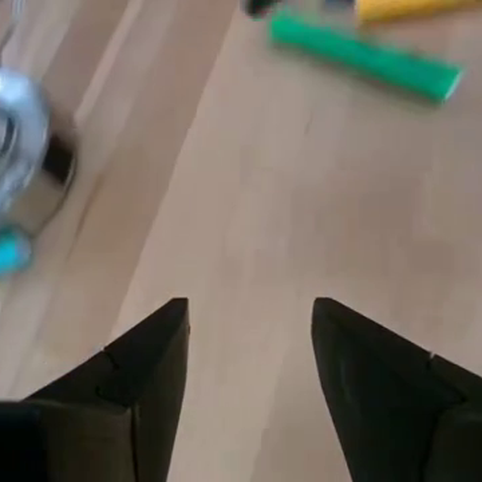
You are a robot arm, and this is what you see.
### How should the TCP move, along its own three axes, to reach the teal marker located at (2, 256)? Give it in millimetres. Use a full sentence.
Go 132 mm to the left, 41 mm down and 148 mm forward.

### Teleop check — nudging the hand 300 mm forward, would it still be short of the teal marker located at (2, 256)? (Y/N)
N

